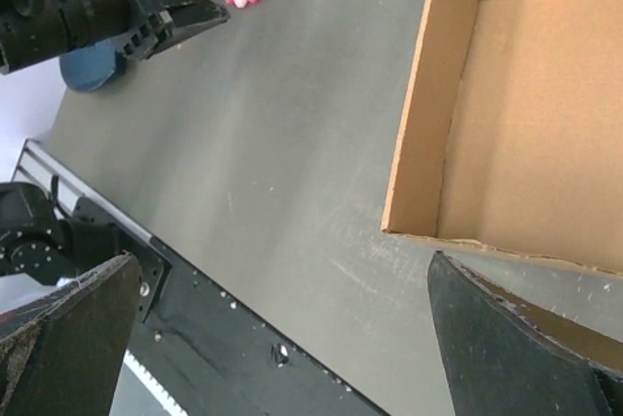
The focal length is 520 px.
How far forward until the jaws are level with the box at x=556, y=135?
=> 15.2 centimetres
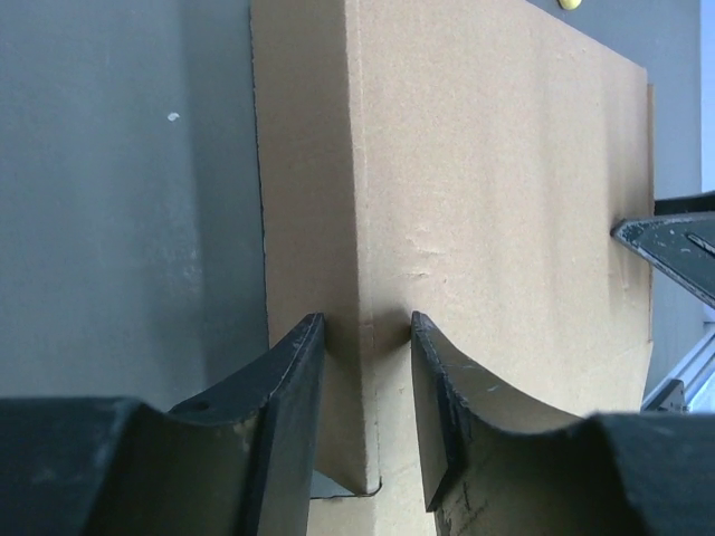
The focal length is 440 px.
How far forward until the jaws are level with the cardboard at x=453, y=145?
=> 5.9 centimetres
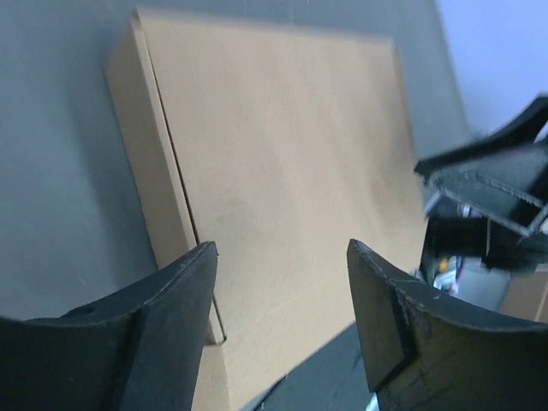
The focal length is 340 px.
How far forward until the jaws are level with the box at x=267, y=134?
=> 9.2 centimetres
